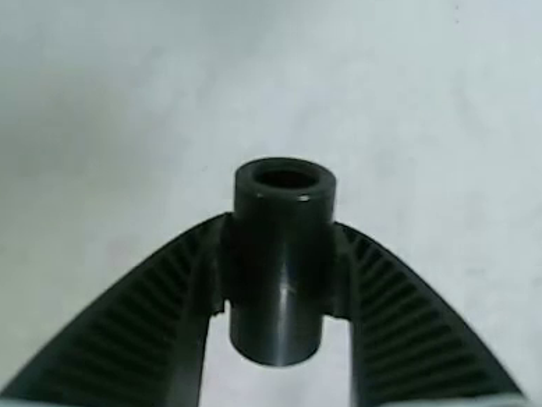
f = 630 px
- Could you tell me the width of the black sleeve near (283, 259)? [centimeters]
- That'd be about 2 cm.
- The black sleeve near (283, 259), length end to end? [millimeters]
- around 42 mm
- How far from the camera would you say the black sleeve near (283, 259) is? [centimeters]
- 12 cm from the camera.
